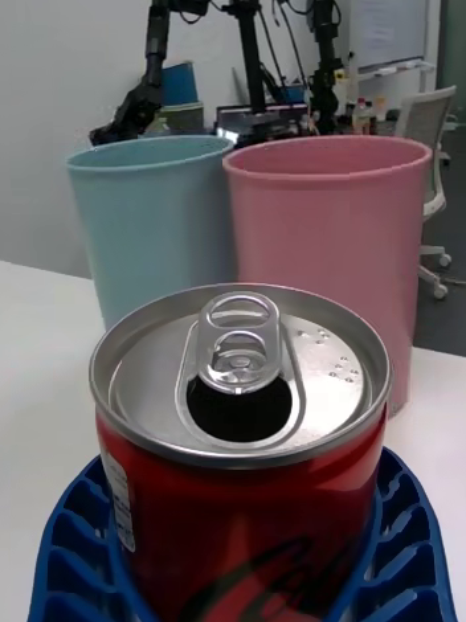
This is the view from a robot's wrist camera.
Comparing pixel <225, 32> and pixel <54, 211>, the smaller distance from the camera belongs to pixel <54, 211>.
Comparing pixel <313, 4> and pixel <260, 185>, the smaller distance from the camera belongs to pixel <260, 185>.
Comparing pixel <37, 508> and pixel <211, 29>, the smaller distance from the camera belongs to pixel <37, 508>.
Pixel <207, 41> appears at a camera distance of 7.6 ft.
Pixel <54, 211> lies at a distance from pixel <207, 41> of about 3.8 ft.
